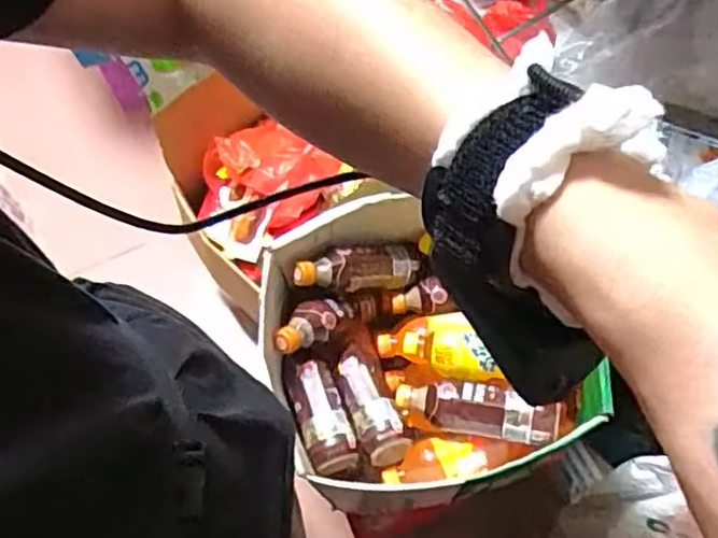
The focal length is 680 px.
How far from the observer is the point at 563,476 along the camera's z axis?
50.44 inches

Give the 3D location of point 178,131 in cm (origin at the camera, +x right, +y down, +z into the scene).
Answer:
(-34.0, -25.8, 127.1)

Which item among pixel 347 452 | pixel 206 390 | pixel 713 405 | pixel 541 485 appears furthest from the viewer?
pixel 541 485

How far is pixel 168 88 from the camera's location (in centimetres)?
129.1

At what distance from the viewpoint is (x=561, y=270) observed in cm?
17.3

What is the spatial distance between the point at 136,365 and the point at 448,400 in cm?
43.1

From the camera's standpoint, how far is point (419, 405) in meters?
0.80

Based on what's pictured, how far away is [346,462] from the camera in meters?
0.80

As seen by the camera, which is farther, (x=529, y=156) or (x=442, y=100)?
(x=442, y=100)

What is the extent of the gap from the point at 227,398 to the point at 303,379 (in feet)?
1.01

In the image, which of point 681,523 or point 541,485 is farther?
point 541,485

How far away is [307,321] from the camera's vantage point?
2.730 ft

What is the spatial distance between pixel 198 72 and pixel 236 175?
201mm

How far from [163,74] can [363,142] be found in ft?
3.75

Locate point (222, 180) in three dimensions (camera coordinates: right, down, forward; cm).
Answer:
(-25.9, -16.8, 128.3)

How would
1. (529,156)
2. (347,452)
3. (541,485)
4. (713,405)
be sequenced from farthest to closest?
(541,485), (347,452), (529,156), (713,405)

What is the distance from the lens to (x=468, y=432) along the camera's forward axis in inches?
30.88

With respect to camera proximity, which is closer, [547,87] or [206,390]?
[547,87]

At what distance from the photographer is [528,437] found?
0.75 m

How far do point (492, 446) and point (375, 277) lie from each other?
25.1 cm

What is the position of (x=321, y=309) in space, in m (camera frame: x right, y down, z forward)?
(-0.047, 0.050, 0.842)

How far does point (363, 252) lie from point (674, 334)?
72.5 centimetres

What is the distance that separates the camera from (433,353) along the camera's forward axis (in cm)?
81.2
